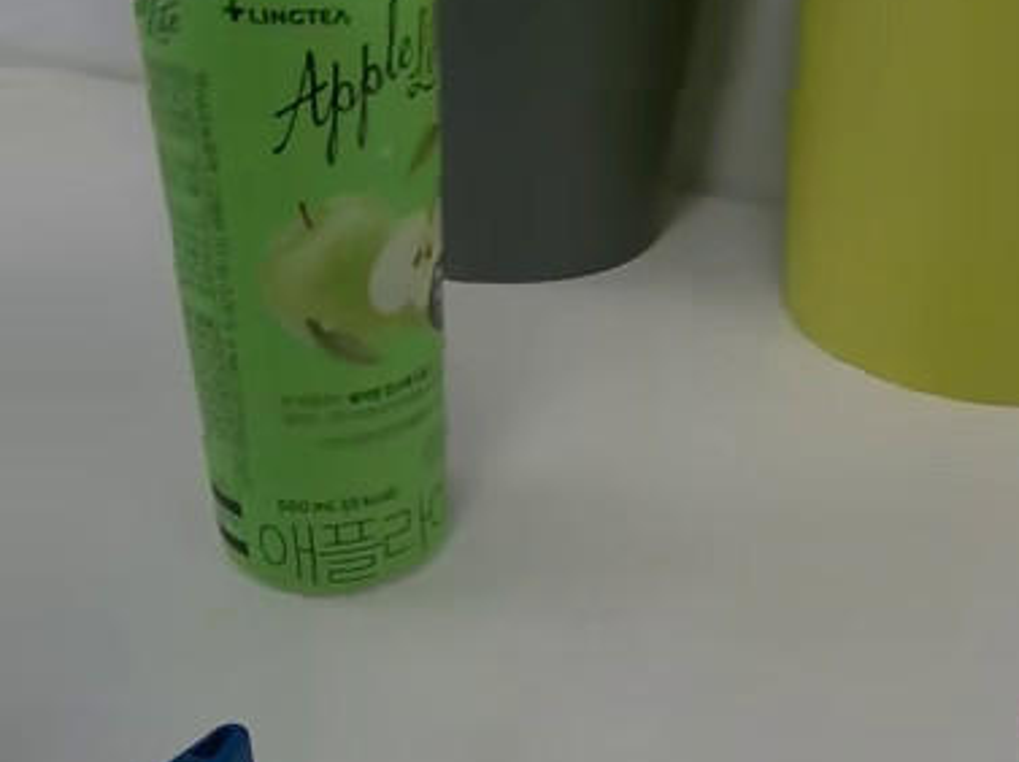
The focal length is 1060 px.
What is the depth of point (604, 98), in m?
0.435
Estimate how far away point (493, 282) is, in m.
0.468
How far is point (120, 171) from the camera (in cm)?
55.1
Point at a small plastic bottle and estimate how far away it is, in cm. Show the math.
Position in the image: (285, 31)
Edges: (156, 128), (440, 112)
Size in the image = sqrt((440 - 156)**2 + (128 - 112)**2) = 284 px
Real size ~ 5.9 cm
Distance = focal length * real size / size in the image = 1060 * 5.9 / 284 = 22.0 cm
